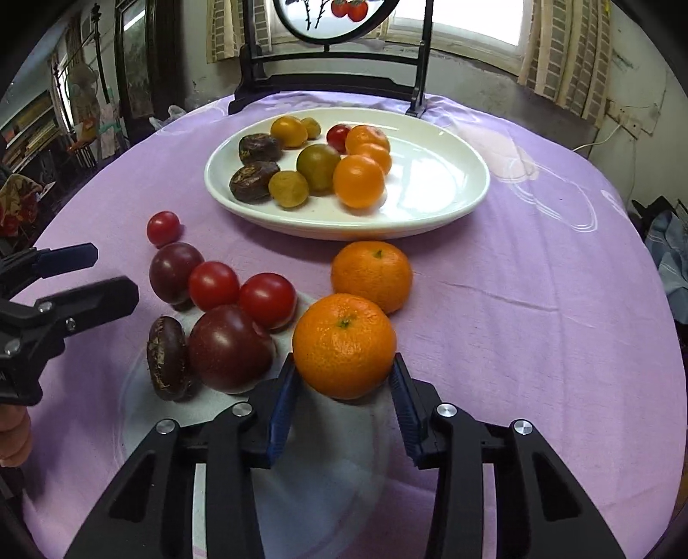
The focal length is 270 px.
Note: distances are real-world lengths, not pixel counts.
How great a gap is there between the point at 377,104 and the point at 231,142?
287 mm

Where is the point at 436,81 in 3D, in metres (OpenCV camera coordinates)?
(0.340, -0.795, 0.714)

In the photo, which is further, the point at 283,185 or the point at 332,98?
the point at 332,98

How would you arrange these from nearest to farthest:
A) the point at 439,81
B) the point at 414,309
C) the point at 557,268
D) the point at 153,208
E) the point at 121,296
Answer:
the point at 121,296 → the point at 414,309 → the point at 557,268 → the point at 153,208 → the point at 439,81

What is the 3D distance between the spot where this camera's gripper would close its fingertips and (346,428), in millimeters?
32

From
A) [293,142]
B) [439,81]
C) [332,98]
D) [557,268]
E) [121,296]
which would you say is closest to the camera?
[121,296]

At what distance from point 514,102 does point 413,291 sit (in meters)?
1.033

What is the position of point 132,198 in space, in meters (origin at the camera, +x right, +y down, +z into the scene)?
(-0.252, -0.111, 0.222)

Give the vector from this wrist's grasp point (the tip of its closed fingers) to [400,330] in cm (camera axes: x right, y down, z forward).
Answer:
(2.9, -1.6, 1.4)

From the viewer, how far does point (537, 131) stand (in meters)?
0.673

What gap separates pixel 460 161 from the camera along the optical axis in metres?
0.225

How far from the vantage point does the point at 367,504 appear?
90mm

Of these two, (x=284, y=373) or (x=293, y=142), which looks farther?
(x=293, y=142)

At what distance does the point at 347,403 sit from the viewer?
12.0cm

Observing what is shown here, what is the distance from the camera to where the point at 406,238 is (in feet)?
0.604

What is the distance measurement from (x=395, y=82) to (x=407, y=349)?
43.3 centimetres

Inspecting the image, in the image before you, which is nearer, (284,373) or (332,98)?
(284,373)

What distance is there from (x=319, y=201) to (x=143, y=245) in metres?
0.159

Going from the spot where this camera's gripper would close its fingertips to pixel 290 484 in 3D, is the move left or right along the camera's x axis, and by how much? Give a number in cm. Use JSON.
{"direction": "left", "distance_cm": 2.6}

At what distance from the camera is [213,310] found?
0.360ft

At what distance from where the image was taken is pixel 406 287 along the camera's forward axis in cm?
13.4

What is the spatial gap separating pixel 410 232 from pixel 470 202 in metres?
0.051

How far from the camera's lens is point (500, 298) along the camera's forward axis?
15.7cm

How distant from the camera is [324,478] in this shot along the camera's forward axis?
3.85 inches

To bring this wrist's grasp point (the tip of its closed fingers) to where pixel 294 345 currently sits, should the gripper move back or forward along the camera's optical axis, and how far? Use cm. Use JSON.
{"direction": "back", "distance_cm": 2.1}

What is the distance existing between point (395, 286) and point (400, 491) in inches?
3.94

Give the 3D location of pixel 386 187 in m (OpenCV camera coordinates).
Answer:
(0.035, -0.090, 0.212)
